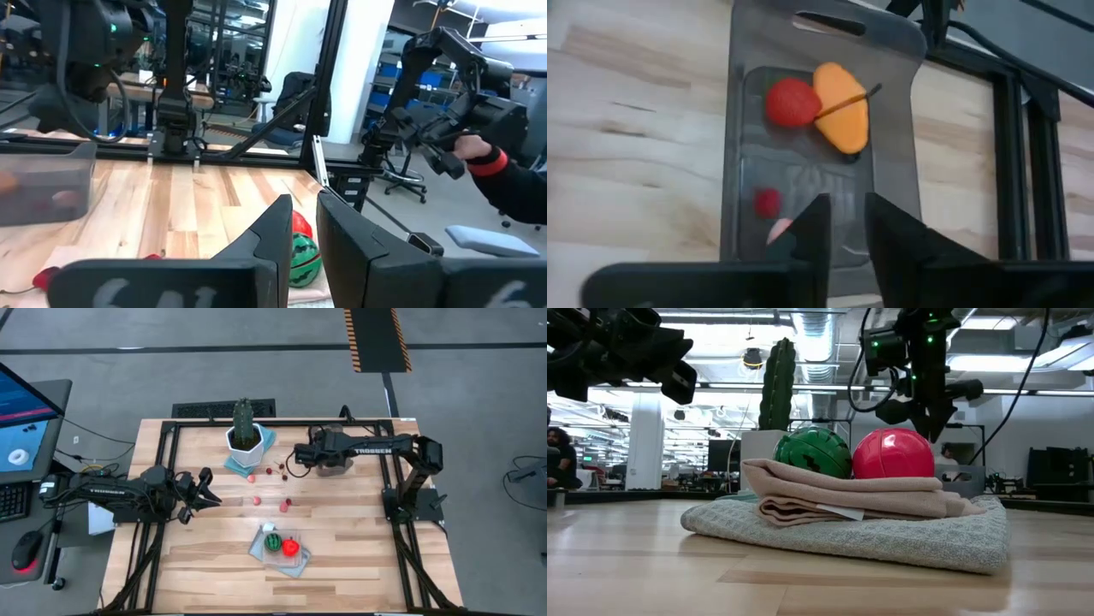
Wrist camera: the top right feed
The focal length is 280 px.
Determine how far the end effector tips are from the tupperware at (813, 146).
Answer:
The tupperware at (813, 146) is 14.4 centimeters away.
